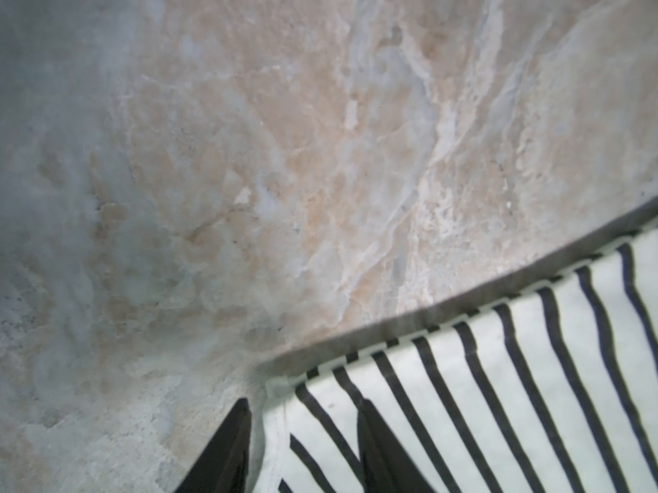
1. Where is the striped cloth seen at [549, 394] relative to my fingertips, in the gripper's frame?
12 centimeters to the right, 3 centimeters down, 3 centimeters forward
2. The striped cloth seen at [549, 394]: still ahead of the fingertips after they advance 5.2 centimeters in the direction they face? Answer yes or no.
No
